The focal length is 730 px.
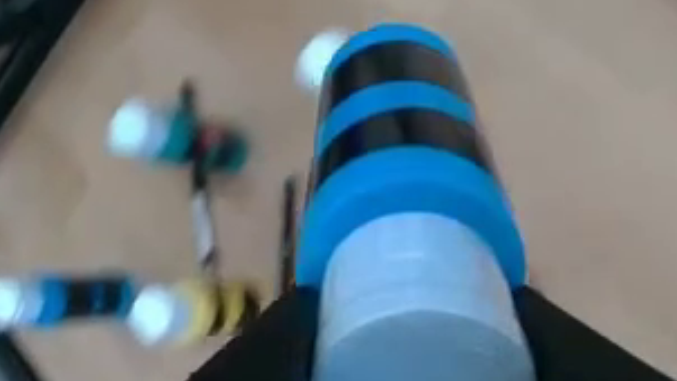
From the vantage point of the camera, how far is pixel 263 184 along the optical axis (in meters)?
0.48

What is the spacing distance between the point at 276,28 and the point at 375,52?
361mm

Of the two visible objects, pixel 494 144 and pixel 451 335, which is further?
pixel 494 144

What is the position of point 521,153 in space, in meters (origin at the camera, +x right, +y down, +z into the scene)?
(0.104, -0.021, 0.412)

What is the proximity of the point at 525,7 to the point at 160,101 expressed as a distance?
263mm

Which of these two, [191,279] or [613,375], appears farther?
[191,279]

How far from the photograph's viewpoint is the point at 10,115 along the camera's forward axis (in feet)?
1.95

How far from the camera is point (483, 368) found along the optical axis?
0.08 m

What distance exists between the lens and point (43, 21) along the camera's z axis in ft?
1.82

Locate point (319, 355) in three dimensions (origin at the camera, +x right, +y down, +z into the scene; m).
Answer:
(-0.002, 0.019, 0.082)

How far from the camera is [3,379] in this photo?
57.1 centimetres

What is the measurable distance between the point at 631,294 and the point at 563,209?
57mm

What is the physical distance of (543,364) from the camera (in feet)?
0.27

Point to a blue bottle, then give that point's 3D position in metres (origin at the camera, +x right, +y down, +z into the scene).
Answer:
[395,155], at (0.008, -0.005, 0.103)

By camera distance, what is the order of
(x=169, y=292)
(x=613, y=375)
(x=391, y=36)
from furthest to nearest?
(x=169, y=292) → (x=391, y=36) → (x=613, y=375)

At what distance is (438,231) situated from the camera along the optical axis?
9.2 cm

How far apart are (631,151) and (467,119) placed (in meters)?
0.30

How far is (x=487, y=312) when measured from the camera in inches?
3.14
